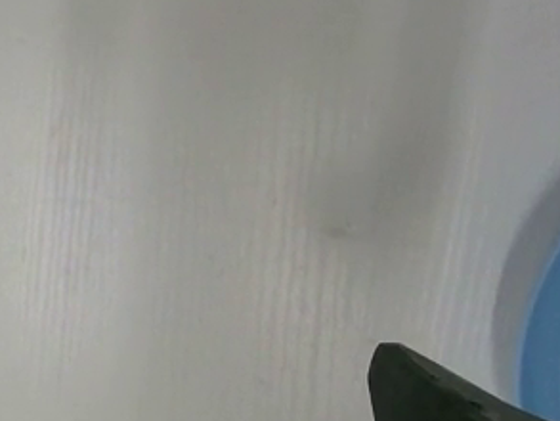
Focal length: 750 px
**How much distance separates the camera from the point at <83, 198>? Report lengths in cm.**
Estimated at 32.5 cm.

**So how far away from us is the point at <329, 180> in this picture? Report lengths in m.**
It's 0.298 m away.

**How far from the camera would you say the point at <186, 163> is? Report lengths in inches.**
About 12.2 in.

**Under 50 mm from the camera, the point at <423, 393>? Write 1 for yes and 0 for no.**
0

